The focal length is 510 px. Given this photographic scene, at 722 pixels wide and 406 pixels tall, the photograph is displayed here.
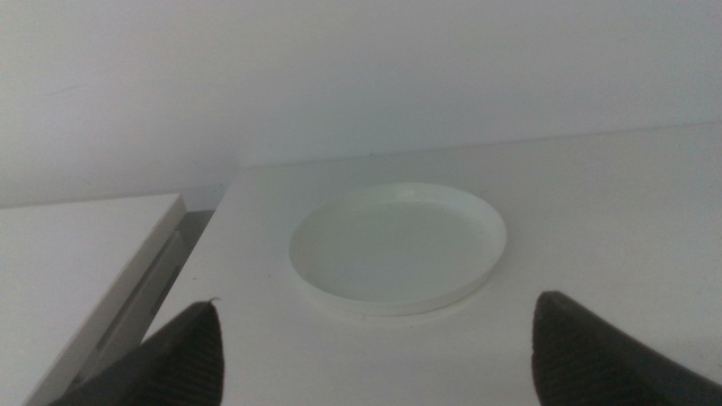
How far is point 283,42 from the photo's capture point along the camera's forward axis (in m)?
0.56

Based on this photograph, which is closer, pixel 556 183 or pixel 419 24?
pixel 556 183

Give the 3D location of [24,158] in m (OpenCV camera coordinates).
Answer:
(-0.422, -0.057, 0.644)

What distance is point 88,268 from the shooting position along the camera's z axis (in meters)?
0.48

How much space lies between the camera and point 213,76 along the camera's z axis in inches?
23.01

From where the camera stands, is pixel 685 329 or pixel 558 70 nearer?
pixel 685 329

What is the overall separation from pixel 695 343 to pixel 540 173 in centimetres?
25.2

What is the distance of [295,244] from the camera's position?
1.485 ft

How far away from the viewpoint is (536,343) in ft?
0.38

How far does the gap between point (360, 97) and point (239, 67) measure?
0.14m

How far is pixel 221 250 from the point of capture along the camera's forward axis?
19.06 inches

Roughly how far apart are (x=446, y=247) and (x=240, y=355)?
0.19 meters

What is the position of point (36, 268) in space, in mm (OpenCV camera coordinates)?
(-312, 63, 495)

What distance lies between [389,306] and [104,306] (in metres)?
0.25

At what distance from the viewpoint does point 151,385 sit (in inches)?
3.32

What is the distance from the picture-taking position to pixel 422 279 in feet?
1.33

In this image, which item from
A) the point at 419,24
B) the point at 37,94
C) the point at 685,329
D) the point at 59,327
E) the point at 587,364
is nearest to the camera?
the point at 587,364
